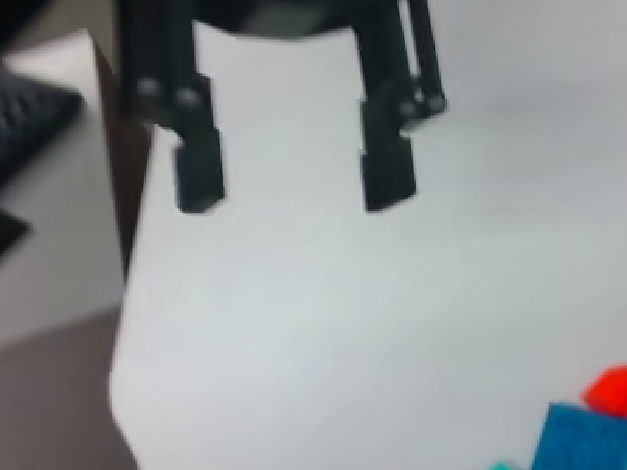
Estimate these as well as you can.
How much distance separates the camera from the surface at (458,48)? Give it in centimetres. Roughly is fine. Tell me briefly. The camera sees the surface at (458,48) at a depth of 48 centimetres.
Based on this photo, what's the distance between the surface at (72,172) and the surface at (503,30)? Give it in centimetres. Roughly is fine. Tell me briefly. The distance from the surface at (72,172) to the surface at (503,30) is 46 centimetres.
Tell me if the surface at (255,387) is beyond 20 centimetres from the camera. yes
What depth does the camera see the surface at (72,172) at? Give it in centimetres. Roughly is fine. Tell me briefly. The distance between the lens and the surface at (72,172) is 83 centimetres.
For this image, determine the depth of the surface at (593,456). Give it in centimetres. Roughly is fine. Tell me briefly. Measured from the camera, the surface at (593,456) is 31 centimetres away.
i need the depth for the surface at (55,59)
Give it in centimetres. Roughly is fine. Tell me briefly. The distance from the camera to the surface at (55,59) is 94 centimetres.
